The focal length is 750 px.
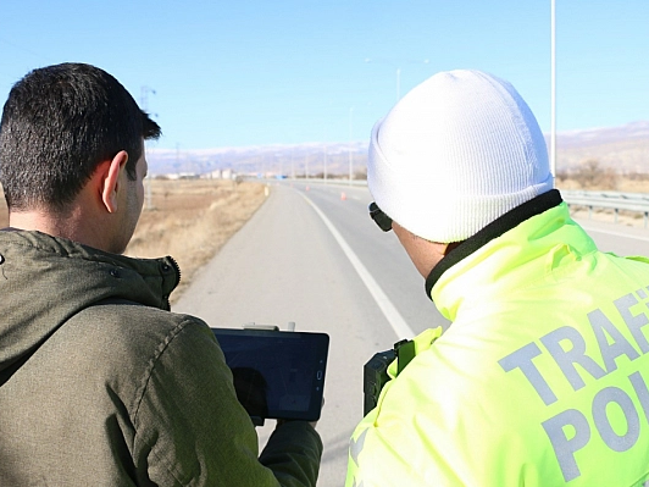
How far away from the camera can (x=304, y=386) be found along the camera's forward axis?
82.0 inches

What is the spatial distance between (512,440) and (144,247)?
18.3m

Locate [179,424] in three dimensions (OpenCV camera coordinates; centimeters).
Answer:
(-28, 35, 144)

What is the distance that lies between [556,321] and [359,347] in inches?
244

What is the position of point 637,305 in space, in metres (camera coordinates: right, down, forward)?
(0.57, 0.11, 1.38)

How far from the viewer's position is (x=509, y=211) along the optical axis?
1.39 metres

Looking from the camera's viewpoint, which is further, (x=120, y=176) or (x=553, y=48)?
(x=553, y=48)

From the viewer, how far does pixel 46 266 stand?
1.48 meters

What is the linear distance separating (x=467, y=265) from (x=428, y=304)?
8.31 meters

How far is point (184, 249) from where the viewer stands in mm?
16927

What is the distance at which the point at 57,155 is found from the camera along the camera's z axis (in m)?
1.63

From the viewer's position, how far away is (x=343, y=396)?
5.82 meters

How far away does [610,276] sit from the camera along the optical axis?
1415 mm

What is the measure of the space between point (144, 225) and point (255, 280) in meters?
22.3

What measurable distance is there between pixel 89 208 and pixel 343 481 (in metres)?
2.95

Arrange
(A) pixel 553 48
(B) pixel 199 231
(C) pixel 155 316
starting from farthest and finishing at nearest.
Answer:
(A) pixel 553 48 → (B) pixel 199 231 → (C) pixel 155 316

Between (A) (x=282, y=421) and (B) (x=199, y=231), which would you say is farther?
(B) (x=199, y=231)

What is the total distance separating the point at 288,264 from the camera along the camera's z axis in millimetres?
14269

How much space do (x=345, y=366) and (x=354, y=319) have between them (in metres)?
2.10

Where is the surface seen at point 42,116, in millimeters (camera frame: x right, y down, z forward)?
(-618, -278, 1623)

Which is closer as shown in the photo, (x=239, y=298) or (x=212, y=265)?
(x=239, y=298)

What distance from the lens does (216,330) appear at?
2.21 metres

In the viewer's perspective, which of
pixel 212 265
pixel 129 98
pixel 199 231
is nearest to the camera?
pixel 129 98
